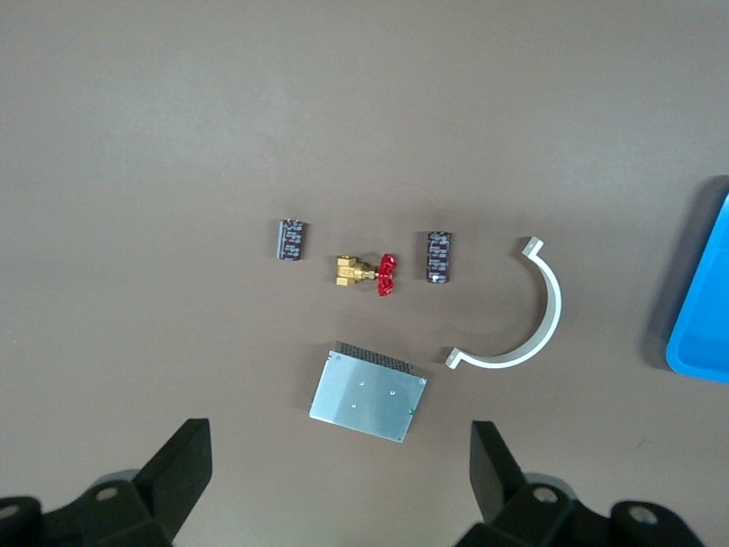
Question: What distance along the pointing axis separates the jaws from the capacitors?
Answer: 37.7 cm.

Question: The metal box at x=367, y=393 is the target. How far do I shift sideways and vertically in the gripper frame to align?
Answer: Right by 0.9 cm, down by 12.2 cm.

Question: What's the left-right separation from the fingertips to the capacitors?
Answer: Left by 8.1 cm.

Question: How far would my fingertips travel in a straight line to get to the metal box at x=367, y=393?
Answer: 41.5 cm.

